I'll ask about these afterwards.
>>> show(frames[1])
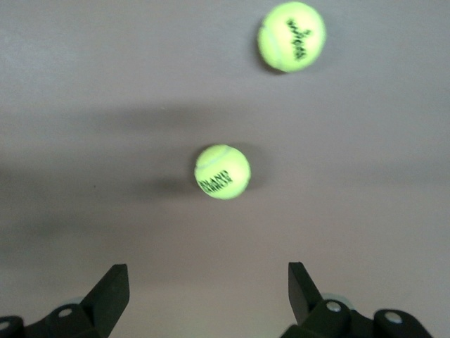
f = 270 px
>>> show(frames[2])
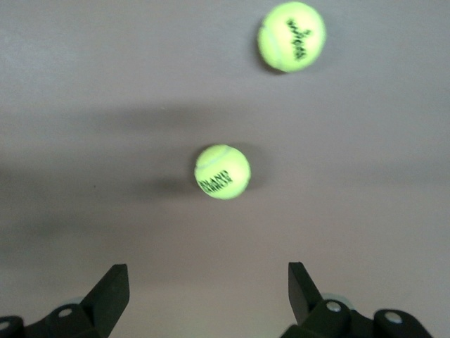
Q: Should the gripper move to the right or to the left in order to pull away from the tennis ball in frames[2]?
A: left
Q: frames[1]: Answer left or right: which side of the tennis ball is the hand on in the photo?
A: left
